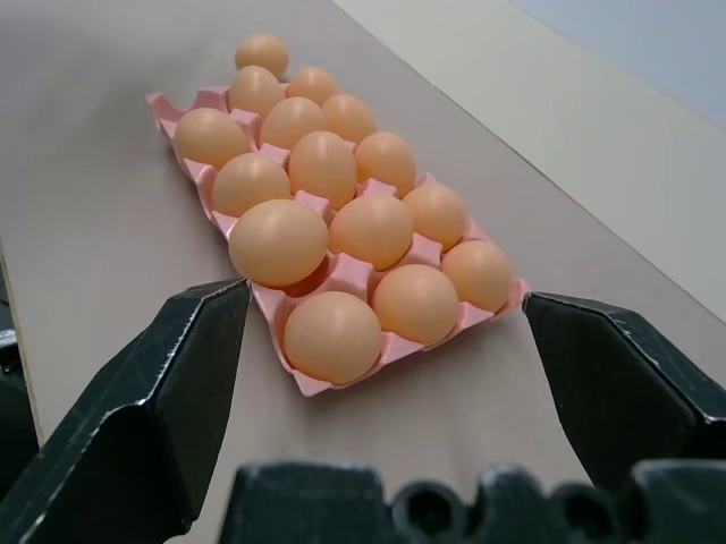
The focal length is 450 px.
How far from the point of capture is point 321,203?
0.796 feet

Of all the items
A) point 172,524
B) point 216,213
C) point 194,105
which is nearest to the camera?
point 172,524

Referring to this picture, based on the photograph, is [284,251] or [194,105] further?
[194,105]

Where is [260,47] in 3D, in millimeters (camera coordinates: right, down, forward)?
(-77, -178, 351)

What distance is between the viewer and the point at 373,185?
0.263 metres

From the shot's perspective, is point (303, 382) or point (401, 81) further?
point (401, 81)

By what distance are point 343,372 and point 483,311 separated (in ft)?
0.286

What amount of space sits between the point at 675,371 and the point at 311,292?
0.161 metres

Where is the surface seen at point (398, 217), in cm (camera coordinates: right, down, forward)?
(2.1, -2.8, 22.8)

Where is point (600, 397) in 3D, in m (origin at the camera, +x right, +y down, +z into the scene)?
(0.041, 0.021, 0.074)

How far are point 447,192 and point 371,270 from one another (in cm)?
7.2

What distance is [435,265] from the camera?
9.23 inches

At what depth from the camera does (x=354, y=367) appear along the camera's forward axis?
0.181 meters

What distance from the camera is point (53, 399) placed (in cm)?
17.7

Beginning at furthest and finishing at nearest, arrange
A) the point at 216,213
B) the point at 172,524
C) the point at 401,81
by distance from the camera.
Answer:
the point at 401,81
the point at 216,213
the point at 172,524

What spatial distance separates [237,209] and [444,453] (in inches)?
5.88

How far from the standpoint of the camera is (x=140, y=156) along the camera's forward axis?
0.958 feet

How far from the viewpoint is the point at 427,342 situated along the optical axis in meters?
0.205

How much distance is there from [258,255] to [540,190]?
25.7cm

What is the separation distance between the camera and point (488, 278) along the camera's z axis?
22.4 cm

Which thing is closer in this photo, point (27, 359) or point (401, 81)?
point (27, 359)

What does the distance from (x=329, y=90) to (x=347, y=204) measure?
5.16 inches

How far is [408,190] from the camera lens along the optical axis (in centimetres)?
27.7
